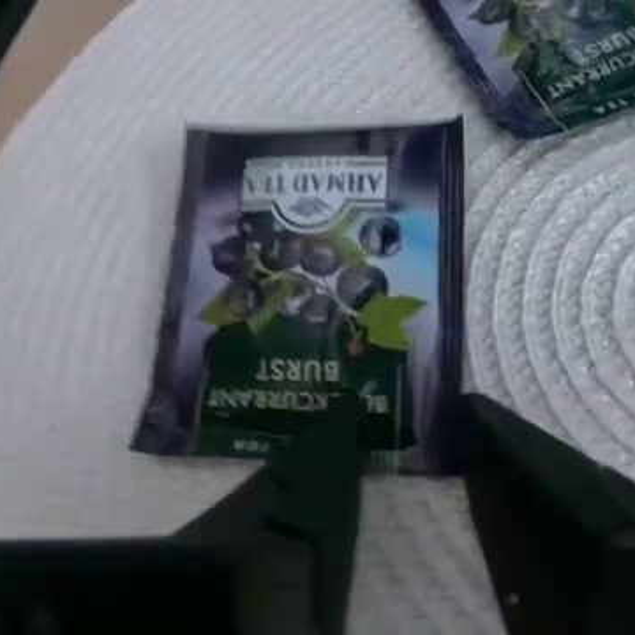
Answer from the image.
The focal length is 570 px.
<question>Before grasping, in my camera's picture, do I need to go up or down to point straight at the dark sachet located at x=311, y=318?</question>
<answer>Go up.</answer>
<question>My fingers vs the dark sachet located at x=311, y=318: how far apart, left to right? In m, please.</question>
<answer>Maybe 0.020 m left.</answer>
